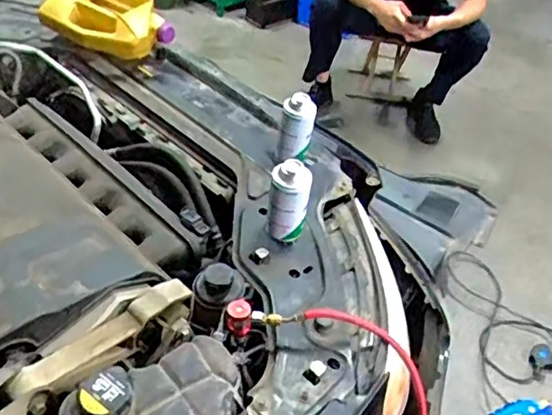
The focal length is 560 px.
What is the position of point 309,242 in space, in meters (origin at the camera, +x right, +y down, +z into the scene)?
(0.057, 0.059, 0.952)

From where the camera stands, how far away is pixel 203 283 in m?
0.846

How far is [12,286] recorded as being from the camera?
2.318 ft

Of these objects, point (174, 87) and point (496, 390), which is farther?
point (496, 390)

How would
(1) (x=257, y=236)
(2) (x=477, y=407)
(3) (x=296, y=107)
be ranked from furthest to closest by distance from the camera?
(2) (x=477, y=407) > (3) (x=296, y=107) > (1) (x=257, y=236)

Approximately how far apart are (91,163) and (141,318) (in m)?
0.389

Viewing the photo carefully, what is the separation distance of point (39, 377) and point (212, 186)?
531 millimetres

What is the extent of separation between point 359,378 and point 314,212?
1.067ft

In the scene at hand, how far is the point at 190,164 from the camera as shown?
1120 mm

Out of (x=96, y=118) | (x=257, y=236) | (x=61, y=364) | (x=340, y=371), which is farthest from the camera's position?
(x=96, y=118)

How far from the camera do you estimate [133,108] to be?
125.8 centimetres

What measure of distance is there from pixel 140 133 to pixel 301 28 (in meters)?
1.669

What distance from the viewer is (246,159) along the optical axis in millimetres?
1134

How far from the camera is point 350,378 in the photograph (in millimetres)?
769

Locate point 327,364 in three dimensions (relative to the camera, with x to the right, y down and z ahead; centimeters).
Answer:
(7.2, 21.8, 78.6)

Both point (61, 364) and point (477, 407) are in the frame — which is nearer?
point (61, 364)

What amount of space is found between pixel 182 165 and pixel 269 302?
37.2 centimetres

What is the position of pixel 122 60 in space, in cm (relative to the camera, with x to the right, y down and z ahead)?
(-35.5, -34.0, 130.8)

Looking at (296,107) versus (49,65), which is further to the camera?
(49,65)

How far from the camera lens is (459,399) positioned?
160.2cm

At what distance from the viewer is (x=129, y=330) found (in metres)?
0.729

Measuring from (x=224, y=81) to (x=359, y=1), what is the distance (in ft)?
3.507

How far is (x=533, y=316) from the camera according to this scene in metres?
1.756
